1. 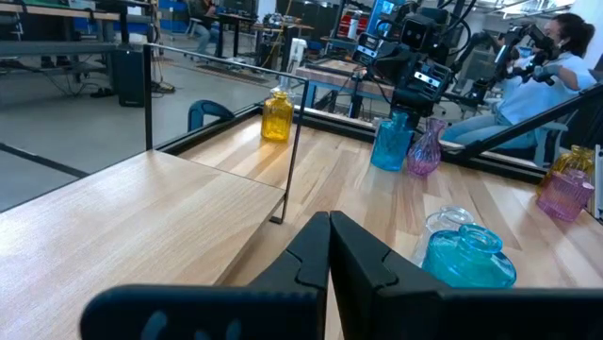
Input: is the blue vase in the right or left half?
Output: right
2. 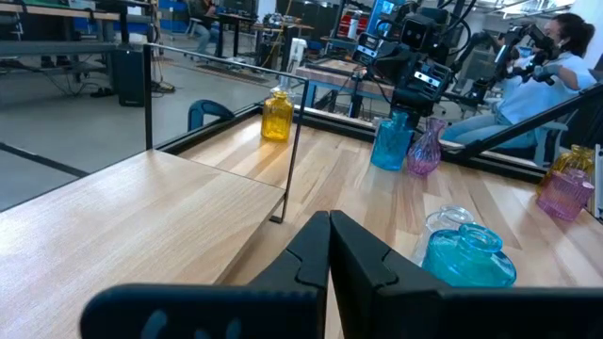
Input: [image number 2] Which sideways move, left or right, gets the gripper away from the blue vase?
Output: left
